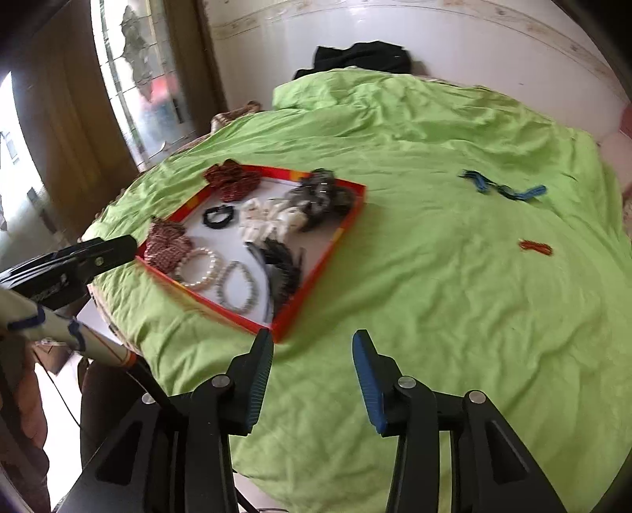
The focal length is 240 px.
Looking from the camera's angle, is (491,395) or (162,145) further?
(162,145)

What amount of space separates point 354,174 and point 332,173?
0.11 m

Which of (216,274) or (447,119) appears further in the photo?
(447,119)

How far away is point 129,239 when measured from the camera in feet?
0.43

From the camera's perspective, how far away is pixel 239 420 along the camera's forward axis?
6.3 cm

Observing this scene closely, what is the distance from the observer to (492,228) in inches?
11.98

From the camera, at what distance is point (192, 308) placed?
0.796 ft

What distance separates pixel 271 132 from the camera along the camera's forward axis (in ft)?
1.88

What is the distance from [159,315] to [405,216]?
353mm

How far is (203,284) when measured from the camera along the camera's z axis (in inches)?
10.64

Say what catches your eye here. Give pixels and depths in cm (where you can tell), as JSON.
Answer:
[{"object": "black comb clip", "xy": [277, 268], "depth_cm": 23.4}, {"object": "black garment", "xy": [360, 55]}, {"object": "small orange clip", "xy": [535, 247]}, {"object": "pearl bracelet", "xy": [199, 268]}, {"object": "green cloth", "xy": [435, 276], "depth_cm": 26.1}, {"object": "red-rimmed white tray", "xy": [326, 248]}]

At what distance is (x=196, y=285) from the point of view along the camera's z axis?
10.52 inches

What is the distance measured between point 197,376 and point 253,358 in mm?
157

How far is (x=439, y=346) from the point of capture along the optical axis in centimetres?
20.4

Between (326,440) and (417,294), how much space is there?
0.17 meters

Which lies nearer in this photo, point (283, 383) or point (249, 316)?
point (283, 383)

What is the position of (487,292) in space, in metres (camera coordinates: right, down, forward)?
(0.213, 0.024, 0.238)

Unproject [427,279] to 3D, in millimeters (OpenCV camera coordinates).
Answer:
(134, 8, 260)
